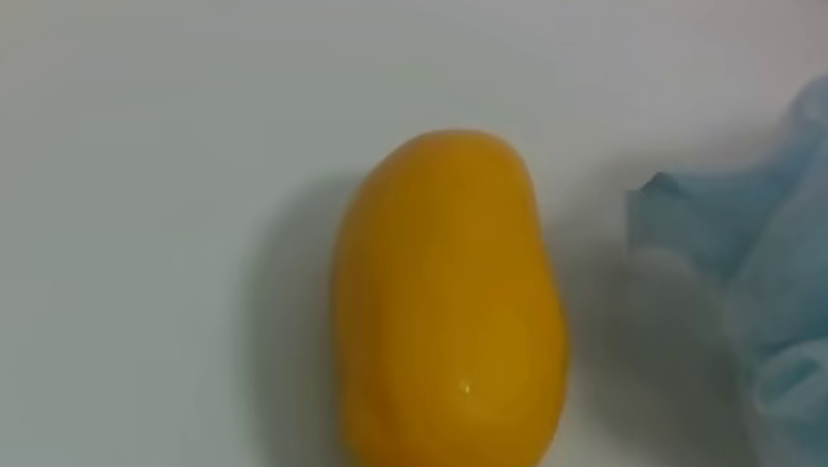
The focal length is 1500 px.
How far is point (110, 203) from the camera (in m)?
0.371
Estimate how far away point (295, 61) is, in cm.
39.2
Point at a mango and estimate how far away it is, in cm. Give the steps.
Pixel: (447, 323)
Endpoints: (333, 331), (567, 317)
Apparent size = √((567 - 333)² + (331 - 317)²) = 234 px
Real size ≈ 4.8 cm
Distance = focal length · real size / apparent size = 1500 · 4.8 / 234 = 30.8 cm
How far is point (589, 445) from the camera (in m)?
0.335
